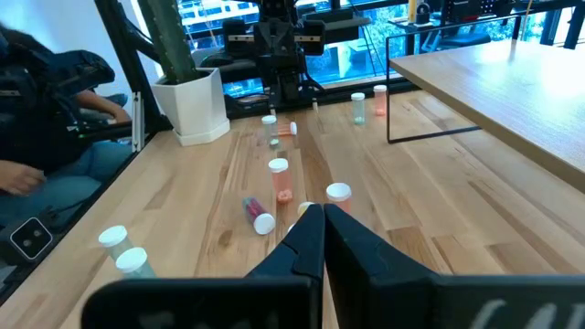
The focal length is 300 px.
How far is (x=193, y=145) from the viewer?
65.1 centimetres

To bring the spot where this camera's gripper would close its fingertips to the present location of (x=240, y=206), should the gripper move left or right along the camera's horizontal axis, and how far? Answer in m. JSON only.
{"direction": "left", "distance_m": 0.095}

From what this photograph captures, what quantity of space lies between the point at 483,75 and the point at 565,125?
14.1 cm

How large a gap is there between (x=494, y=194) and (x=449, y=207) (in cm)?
6.5

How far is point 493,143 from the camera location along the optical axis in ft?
1.57

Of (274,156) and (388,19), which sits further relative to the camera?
(388,19)

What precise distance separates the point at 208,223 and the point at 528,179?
1.424ft

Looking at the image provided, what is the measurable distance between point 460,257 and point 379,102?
0.41 m

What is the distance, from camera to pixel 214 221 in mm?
411

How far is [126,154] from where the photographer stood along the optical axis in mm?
678

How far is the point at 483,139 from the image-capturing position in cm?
49.5

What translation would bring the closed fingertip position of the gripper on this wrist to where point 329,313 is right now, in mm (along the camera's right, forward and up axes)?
(17, 161, -117)

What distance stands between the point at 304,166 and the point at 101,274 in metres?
0.32

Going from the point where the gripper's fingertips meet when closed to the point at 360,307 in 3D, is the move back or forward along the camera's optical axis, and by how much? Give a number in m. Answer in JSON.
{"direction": "back", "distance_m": 0.045}

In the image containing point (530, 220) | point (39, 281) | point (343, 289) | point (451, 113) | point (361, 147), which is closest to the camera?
point (343, 289)

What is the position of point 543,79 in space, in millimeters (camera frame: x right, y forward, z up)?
(247, 297, 87)

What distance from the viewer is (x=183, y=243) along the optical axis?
1.249 feet

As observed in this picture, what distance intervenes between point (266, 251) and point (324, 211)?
269mm

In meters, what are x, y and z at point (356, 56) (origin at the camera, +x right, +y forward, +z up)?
(0.661, 3.431, 1.265)

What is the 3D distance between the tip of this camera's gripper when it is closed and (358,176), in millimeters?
356

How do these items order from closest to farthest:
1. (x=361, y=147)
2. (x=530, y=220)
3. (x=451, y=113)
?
(x=530, y=220) < (x=361, y=147) < (x=451, y=113)

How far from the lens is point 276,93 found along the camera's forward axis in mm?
785

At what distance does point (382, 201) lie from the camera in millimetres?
396

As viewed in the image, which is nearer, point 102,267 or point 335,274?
point 335,274

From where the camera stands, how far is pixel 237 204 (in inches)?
17.32

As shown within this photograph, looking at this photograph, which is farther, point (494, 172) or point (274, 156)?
point (274, 156)

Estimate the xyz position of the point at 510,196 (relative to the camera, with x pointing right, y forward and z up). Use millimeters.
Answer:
(265, 368, -38)
